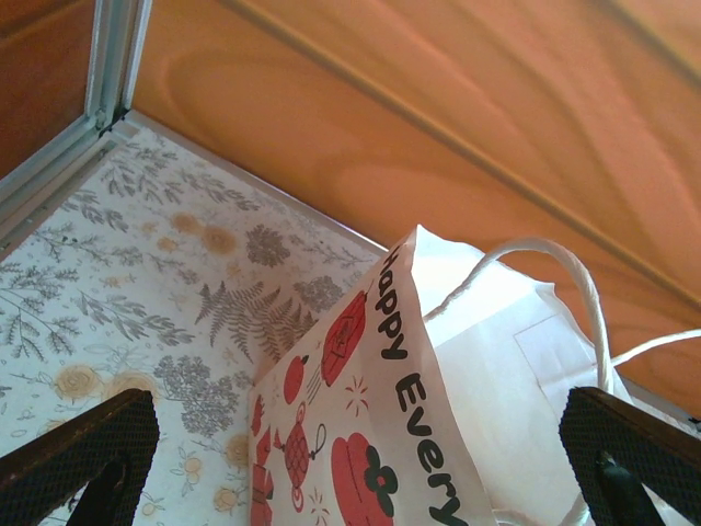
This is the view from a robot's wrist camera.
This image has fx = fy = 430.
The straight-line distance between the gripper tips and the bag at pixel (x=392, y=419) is 104 millimeters.
